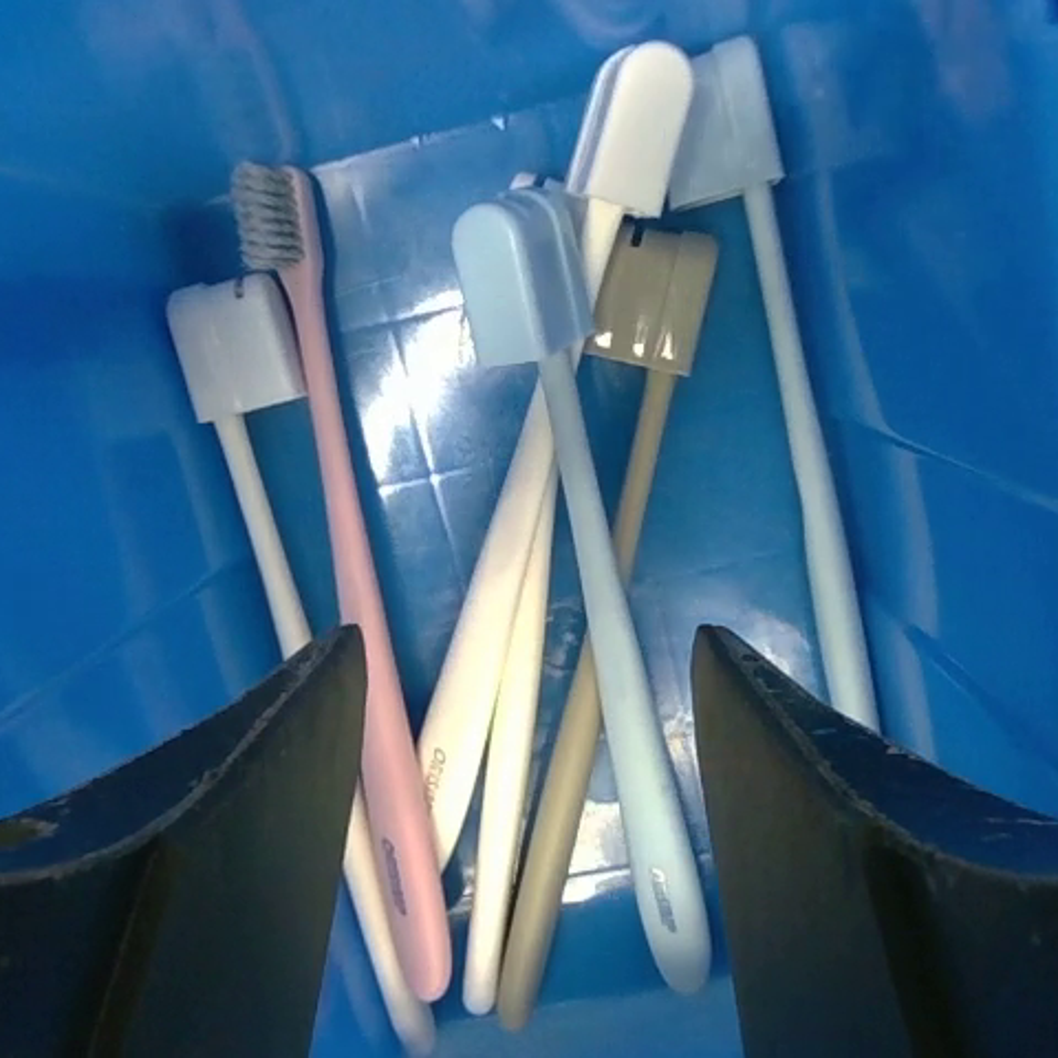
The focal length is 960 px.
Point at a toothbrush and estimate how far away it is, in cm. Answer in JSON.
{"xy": [274, 197], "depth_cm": 18.2}
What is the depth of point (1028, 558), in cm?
11.7
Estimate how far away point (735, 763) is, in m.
0.110
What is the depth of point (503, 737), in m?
0.205
